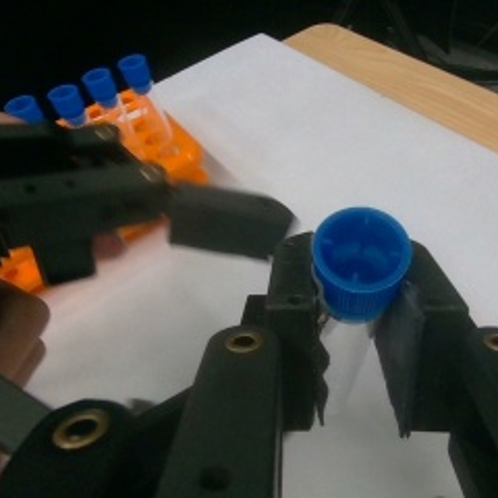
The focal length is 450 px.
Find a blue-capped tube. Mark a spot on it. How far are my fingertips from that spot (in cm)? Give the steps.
Where the fingertips would meet: pixel (338, 274), depth ≈ 11.2 cm
Blue-capped tube: pixel (135, 81), depth ≈ 27.7 cm
Ahead = object depth - fingertip depth = 27.7 - 11.2 = 16.5 cm
Right of the fingertips ≈ -11.2 cm
Down from the fingertips ≈ -10.9 cm
Straight-line distance = sqrt(ahead^2 + right^2 + down^2) = sqrt(16.5^2 + (-11.2)^2 + (-10.9)^2) = 22.7 cm
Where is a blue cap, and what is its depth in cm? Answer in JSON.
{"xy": [65, 98], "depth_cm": 25.8}
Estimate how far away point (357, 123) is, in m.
0.403
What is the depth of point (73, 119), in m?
0.265
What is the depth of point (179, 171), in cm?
32.5
